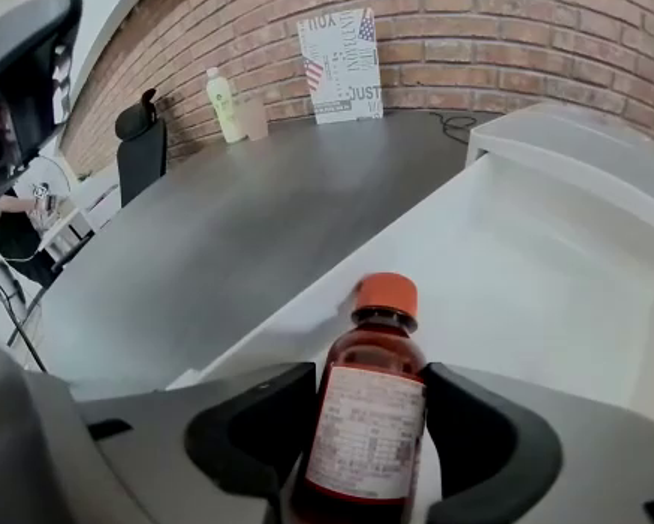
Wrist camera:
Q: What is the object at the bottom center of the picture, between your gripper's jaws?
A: A bottle with an orange cap
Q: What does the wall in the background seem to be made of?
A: The wall seems to be made of brick.
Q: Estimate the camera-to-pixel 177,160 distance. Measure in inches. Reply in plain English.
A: 44.1 inches from the camera.
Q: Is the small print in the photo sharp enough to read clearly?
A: No, the small print is too blurry to read clearly.
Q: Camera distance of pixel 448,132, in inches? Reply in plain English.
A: I'd say 14.3 inches.
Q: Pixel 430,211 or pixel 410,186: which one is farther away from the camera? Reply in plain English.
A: The farther one is pixel 410,186.
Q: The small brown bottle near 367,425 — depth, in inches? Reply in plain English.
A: 2.8 inches from the camera.
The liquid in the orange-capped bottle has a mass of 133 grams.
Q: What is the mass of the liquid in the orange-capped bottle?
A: The liquid has a mass of 133 grams.
